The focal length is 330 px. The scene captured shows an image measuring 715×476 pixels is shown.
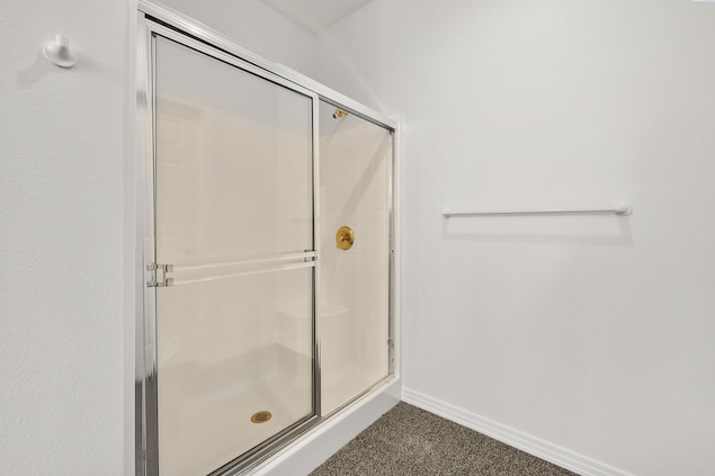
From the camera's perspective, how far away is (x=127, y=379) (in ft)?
2.95

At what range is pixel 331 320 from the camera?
66.5 inches

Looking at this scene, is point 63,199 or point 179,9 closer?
point 63,199

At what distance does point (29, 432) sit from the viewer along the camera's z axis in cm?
76

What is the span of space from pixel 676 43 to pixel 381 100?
1.27 m

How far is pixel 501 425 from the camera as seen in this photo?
1.57m

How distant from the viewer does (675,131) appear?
1.17 m

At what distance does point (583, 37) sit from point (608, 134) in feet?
1.34

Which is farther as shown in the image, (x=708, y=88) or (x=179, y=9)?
(x=179, y=9)

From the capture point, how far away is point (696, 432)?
116 cm

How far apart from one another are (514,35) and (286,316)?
5.27 ft

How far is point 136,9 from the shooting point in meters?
0.88

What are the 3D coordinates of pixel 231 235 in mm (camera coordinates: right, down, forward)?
(-455, -8, 1203)

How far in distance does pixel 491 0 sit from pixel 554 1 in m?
0.29

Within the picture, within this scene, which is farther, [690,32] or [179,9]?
[179,9]

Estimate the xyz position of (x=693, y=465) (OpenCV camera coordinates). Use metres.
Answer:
(1.17, 0.80, 1.17)

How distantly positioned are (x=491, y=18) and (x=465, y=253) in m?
1.12

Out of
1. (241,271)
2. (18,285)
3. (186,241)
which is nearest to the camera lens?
(18,285)

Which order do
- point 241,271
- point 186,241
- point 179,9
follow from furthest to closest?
point 179,9 → point 241,271 → point 186,241

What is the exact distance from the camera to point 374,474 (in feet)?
4.37

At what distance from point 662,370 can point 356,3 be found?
2358mm

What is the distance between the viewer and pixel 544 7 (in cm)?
142

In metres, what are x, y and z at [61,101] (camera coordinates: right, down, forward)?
(-0.71, -0.33, 0.80)
